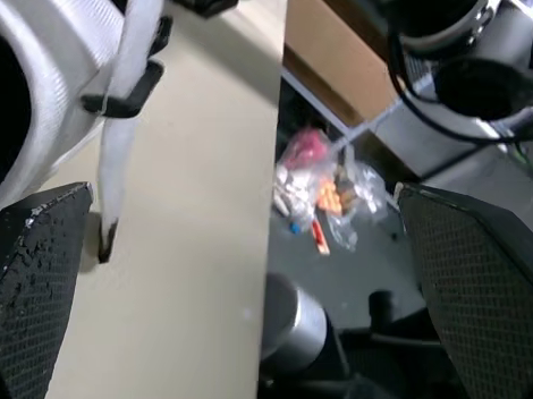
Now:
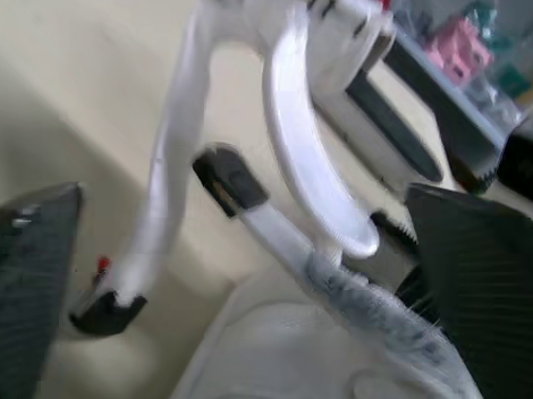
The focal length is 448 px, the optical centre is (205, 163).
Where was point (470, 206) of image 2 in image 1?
on the gripper
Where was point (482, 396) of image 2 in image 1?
on the gripper
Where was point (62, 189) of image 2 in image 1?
on the gripper
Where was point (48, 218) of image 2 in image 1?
on the gripper
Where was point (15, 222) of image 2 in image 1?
on the gripper
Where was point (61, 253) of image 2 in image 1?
on the gripper
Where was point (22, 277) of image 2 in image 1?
on the gripper
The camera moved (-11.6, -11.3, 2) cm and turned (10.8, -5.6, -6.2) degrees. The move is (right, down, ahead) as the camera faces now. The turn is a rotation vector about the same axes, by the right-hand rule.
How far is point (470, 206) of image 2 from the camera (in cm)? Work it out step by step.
Match in image 1: it moves with the camera, so can't triangulate
Depth ~ 7.9 cm
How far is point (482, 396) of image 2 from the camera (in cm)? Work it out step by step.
Match in image 1: it moves with the camera, so can't triangulate
Depth ~ 7.4 cm
